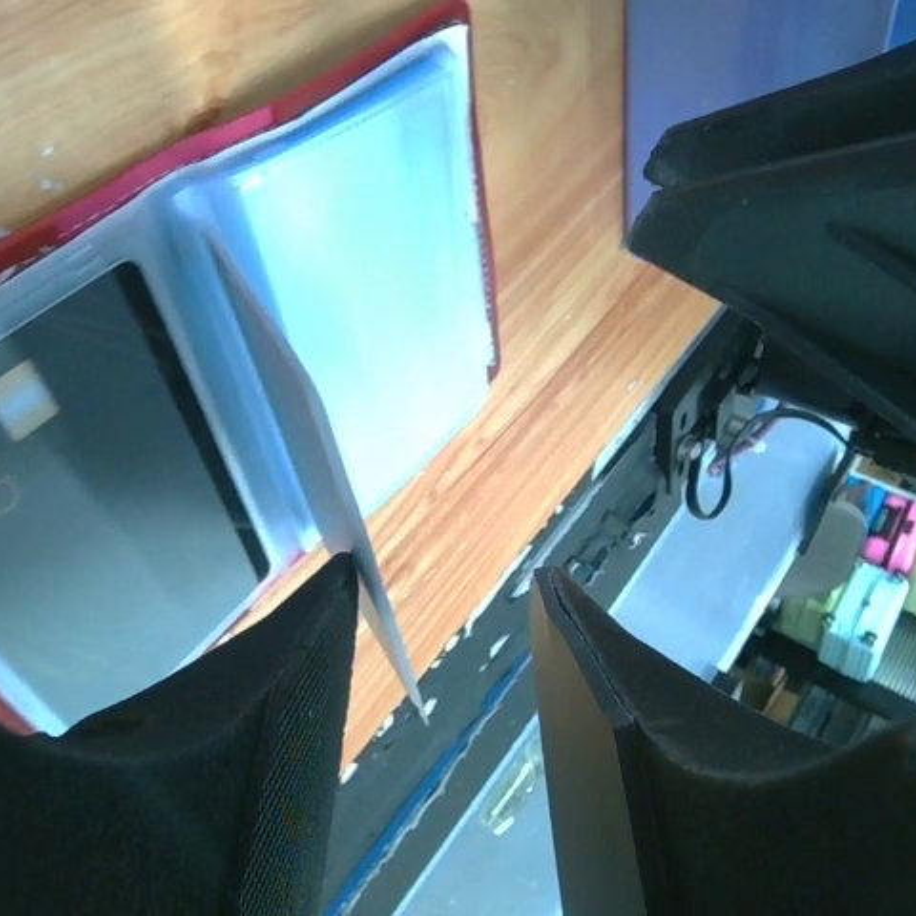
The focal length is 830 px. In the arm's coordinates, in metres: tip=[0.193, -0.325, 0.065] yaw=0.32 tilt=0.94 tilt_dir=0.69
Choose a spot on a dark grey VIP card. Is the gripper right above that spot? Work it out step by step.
Dark grey VIP card: pixel (39, 478)
Going straight down, the gripper lands at: (259, 468)
Error right in the picture ≈ -0.045 m
Error up in the picture ≈ 0.021 m
Picture right, in the arm's axes = (cos(yaw), sin(yaw)) = (cos(0.32), sin(0.32)) = (0.949, 0.315)
Picture up, in the arm's axes = (-sin(yaw), cos(yaw)) = (-0.315, 0.949)
Move = error right × picture right + error up × picture up = -0.045 × (0.949, 0.315) + 0.021 × (-0.315, 0.949) = (-0.049, 0.006) m
Target = tip + move = (0.193, -0.325) + (-0.049, 0.006) = (0.144, -0.319) m
Distance to move = √((-0.049)² + 0.006²) = 0.049 m
Lined up (within 0.02 m)? 0.049 ≥ 0.02, so no
